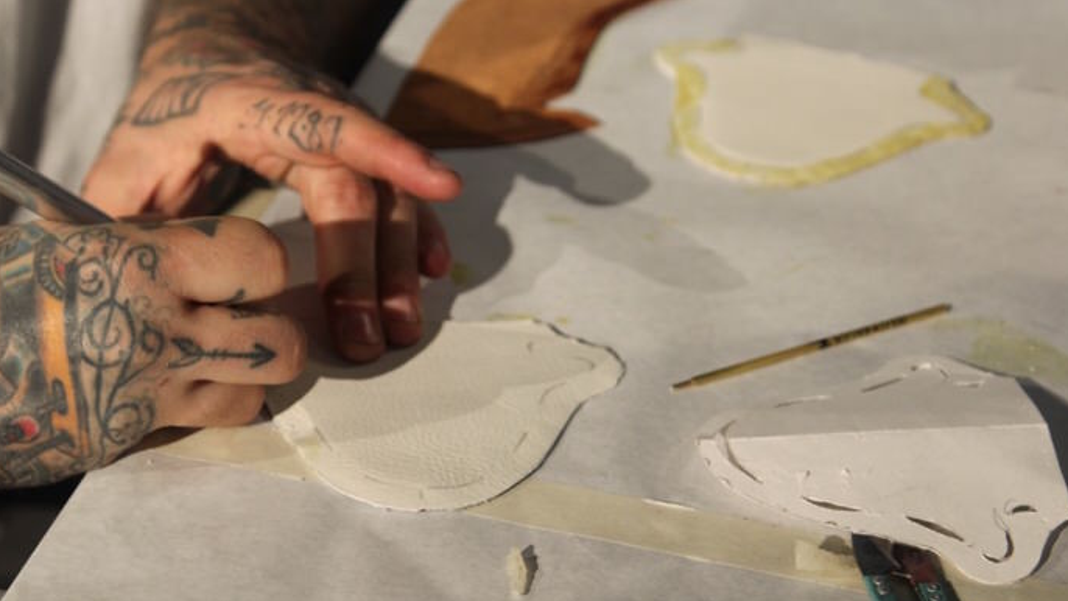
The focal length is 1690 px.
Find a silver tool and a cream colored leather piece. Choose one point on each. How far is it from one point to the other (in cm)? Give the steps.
Silver tool: at (17, 179), depth ≈ 69.7 cm
Cream colored leather piece: at (906, 463), depth ≈ 69.7 cm
Offset across the image ≈ 38.6 cm
Depth offset = 69.7 − 69.7 = 0.0 cm
Distance = √(offset across the image² + depth offset²) = √(38.6² + 0.0²) = 38.6 cm
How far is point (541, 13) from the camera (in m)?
1.038
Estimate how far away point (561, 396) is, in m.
0.748
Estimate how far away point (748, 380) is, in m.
0.759
